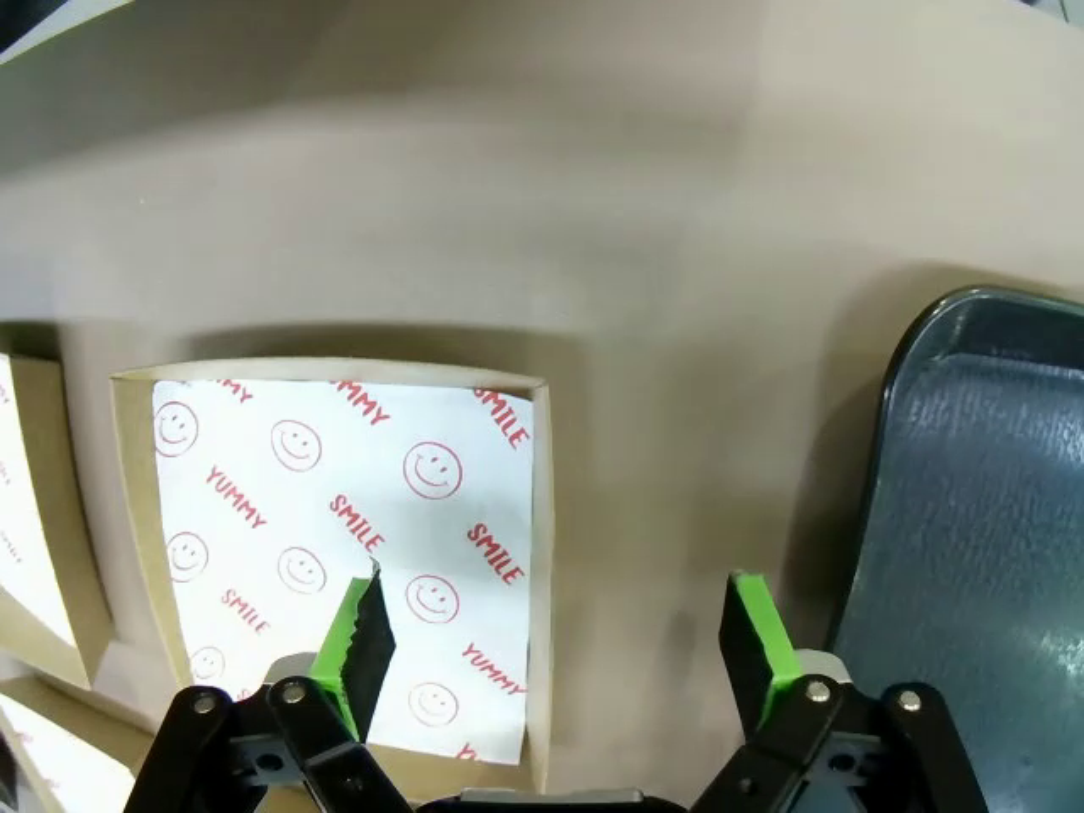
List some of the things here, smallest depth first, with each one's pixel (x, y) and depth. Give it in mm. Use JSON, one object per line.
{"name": "black plastic tray", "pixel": [967, 581], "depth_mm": 162}
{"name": "white printed paper liner", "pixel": [275, 497], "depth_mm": 185}
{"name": "brown cardboard box", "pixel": [417, 776], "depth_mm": 205}
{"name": "brown cardboard box", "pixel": [55, 617], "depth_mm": 219}
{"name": "brown cardboard box", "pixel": [107, 725], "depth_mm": 230}

